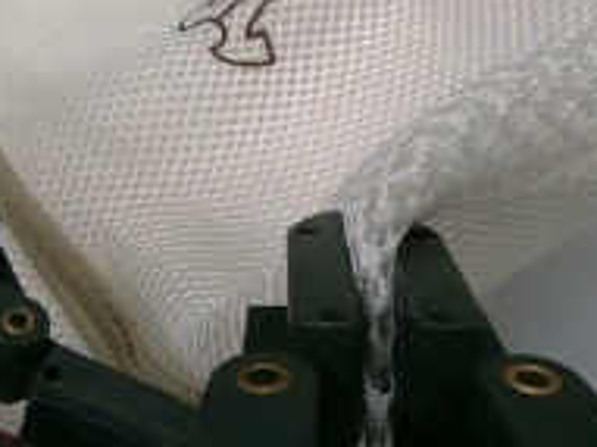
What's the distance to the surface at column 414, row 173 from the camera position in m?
0.105m
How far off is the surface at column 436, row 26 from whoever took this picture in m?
0.204m
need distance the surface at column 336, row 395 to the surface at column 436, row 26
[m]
0.150m
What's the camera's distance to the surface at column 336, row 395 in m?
0.082m
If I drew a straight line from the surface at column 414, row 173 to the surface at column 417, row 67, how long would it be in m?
0.103m
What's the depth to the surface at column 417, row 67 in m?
0.200m
